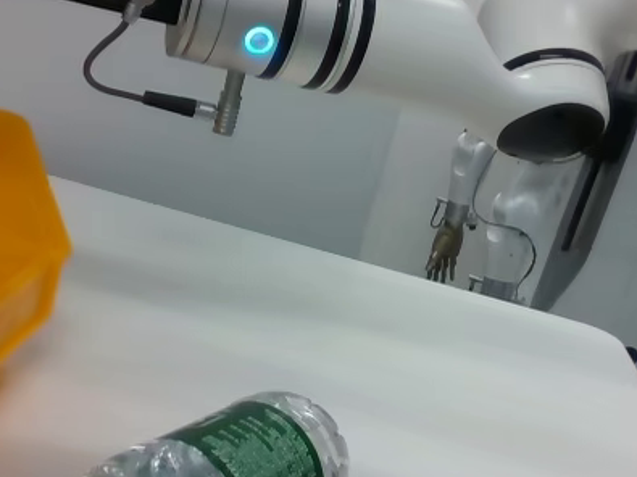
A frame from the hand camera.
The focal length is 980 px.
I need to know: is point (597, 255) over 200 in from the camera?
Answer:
No
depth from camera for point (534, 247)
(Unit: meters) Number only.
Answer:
1.980
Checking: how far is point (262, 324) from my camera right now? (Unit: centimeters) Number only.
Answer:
62.5
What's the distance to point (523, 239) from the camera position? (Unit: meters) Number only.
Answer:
1.970
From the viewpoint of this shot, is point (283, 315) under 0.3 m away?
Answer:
No
